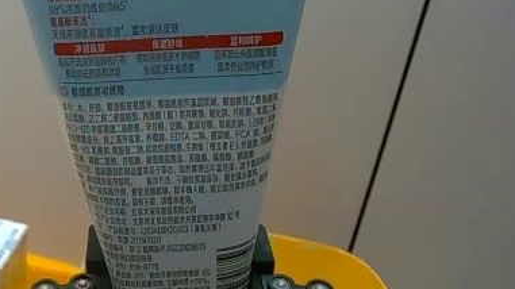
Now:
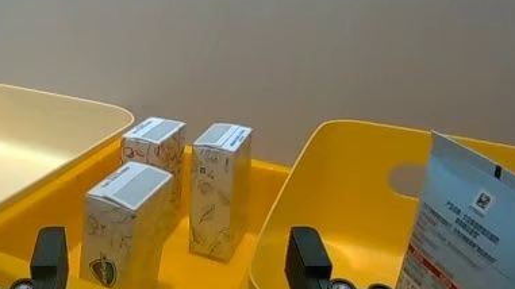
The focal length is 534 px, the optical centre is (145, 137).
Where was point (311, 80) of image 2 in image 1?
hidden
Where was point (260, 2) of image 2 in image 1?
[40, 68]
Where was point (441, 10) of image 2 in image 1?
hidden
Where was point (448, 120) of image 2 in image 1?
hidden
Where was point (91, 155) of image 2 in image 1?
out of view
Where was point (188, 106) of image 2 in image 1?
out of view
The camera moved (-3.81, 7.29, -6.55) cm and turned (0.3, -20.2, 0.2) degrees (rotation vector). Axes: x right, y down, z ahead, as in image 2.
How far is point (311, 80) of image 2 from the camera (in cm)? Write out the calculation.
In image 1: hidden, so can't triangulate
Depth ~ 49.2 cm
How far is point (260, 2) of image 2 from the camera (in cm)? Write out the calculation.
In image 1: (40, 68)
Lens distortion: small
Without the rotation = (40, 68) rotated by (-0.3, 20.2, -0.2) degrees = (230, 71)
Shift in y = 71 - 2 = 69 px
Pixels from centre = 71 - 137 = -66 px
Depth = (focal length * move down - pixels from centre * move ahead) / shift = (534 * 7.29 - (-66) * (-6.55)) / 69 = (3892.86 - 432.3) / 69 = 3460.56 / 69 = 50.2 cm
